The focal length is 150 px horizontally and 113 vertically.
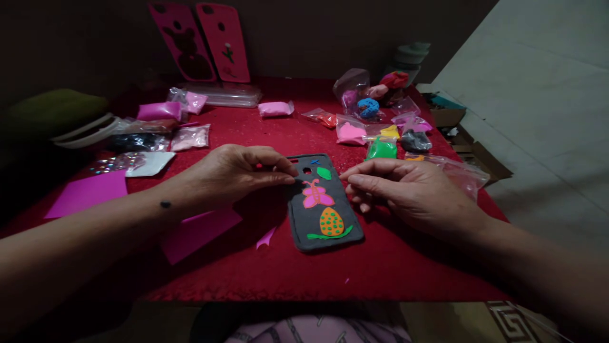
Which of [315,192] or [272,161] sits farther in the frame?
[315,192]

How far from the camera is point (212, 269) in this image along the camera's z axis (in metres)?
0.146

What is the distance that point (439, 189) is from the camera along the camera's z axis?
0.117 meters

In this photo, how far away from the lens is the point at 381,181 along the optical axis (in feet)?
0.448

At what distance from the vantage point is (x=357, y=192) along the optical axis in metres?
0.167

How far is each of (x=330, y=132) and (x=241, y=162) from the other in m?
0.196

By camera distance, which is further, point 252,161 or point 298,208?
point 298,208

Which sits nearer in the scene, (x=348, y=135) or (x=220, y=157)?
(x=220, y=157)

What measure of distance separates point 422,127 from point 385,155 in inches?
5.47

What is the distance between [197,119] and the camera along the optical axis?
0.971ft

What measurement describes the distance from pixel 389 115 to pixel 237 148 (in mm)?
325

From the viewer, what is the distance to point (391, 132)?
0.916 ft

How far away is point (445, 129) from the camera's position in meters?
1.339

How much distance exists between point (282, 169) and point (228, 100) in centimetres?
28.8

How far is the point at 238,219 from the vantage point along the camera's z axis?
6.91 inches

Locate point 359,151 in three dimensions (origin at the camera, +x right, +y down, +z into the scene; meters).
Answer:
(0.080, -0.045, 0.254)

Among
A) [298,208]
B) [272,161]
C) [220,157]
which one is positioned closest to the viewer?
[220,157]

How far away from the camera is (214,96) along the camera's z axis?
31.2cm

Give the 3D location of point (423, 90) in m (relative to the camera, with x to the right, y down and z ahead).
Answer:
(1.056, -1.023, 1.441)

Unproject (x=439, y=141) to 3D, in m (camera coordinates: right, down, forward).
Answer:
(0.234, -0.073, 0.277)

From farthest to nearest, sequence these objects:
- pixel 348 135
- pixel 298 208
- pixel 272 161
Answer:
1. pixel 348 135
2. pixel 298 208
3. pixel 272 161

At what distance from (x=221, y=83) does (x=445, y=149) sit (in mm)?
564

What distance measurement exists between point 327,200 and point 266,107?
26.7 cm
